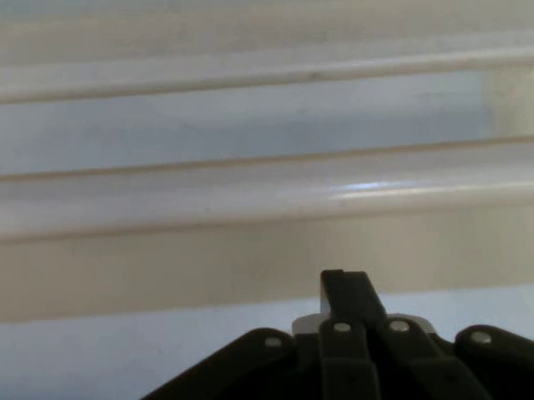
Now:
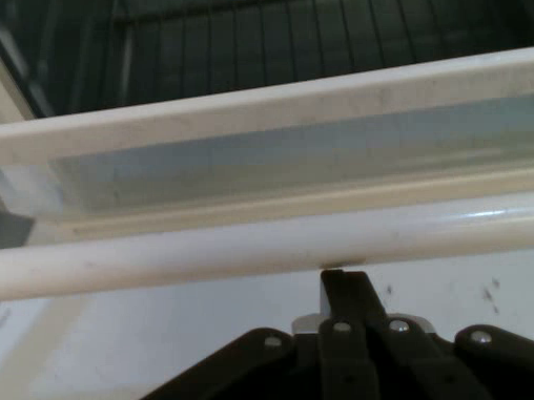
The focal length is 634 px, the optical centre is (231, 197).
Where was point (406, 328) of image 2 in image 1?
on the gripper
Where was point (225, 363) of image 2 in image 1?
on the gripper
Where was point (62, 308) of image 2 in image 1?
out of view
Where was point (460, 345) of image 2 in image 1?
on the gripper
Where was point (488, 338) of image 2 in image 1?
on the gripper
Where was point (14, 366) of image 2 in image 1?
out of view
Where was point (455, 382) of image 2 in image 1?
on the gripper
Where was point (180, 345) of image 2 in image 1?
out of view
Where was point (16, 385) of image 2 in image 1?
out of view
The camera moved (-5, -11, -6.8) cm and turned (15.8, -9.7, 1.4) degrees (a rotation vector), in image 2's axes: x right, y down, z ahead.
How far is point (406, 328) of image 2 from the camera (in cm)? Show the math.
Match in image 1: it moves with the camera, so can't triangulate
Depth by eye ≈ 13.8 cm
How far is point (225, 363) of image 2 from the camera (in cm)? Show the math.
Match in image 1: it moves with the camera, so can't triangulate
Depth by eye ≈ 12.3 cm
